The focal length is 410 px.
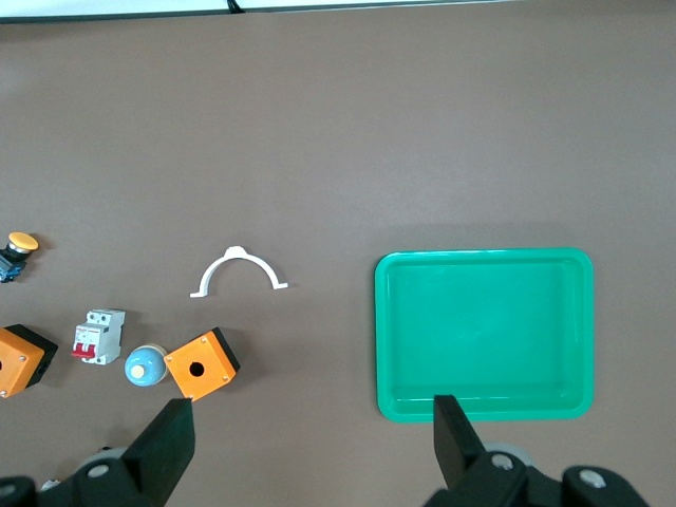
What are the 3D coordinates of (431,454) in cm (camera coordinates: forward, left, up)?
(65.4, -14.7, -32.2)

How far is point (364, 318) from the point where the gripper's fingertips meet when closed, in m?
0.49

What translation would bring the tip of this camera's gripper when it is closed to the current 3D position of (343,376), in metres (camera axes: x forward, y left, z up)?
(0.488, -0.016, -0.134)

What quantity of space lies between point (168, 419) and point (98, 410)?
0.66 m

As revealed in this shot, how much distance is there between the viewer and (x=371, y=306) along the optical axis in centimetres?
64.7

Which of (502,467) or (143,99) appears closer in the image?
(502,467)

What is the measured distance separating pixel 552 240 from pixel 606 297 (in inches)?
4.95

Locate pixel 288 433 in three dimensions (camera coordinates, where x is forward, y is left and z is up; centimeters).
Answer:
(65.6, 8.3, -28.8)

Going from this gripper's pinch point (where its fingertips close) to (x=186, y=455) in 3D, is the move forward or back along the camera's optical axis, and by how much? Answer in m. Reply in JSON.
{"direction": "back", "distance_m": 0.020}

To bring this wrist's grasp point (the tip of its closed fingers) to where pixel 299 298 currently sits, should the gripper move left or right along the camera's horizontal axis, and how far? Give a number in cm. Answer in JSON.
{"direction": "left", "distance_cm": 5.4}

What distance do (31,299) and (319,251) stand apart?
18.59 inches

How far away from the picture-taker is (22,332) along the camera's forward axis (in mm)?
637

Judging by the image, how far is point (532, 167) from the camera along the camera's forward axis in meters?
0.64

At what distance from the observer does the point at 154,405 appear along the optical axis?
657 millimetres

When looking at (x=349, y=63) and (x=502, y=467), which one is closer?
(x=502, y=467)

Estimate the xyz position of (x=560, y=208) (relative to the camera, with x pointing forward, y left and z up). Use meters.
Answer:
(0.638, -0.346, 0.073)

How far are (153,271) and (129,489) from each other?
0.61 metres

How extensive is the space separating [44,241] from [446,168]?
650 mm

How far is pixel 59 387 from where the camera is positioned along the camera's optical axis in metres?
0.66

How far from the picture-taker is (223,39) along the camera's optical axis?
635 millimetres

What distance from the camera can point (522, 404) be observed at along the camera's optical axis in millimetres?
634

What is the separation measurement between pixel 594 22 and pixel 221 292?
71.8 cm

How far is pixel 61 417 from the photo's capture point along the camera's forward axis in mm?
659

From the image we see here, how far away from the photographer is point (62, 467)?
0.66 m
